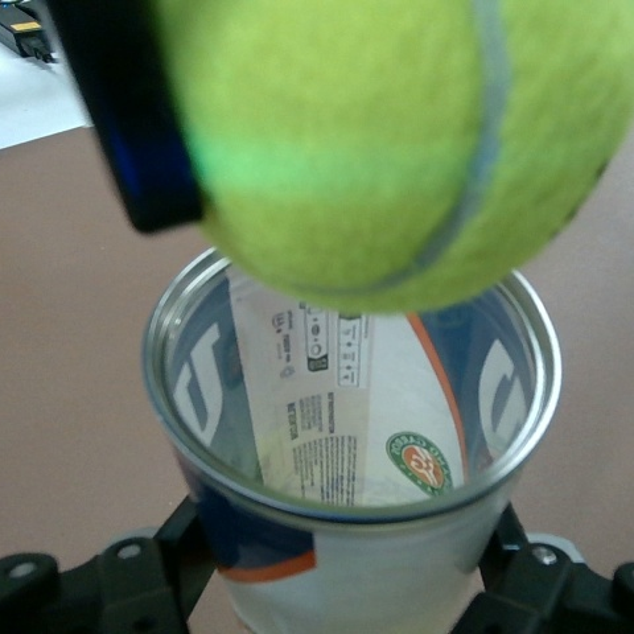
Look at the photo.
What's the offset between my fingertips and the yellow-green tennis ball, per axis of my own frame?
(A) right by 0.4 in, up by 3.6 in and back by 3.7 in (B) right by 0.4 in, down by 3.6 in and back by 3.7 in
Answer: (A)
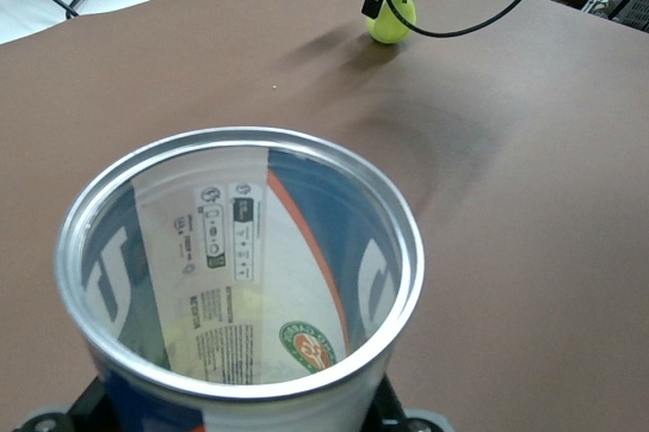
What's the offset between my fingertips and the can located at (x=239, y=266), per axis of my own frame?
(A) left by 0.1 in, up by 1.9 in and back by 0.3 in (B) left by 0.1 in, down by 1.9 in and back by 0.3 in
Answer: (A)
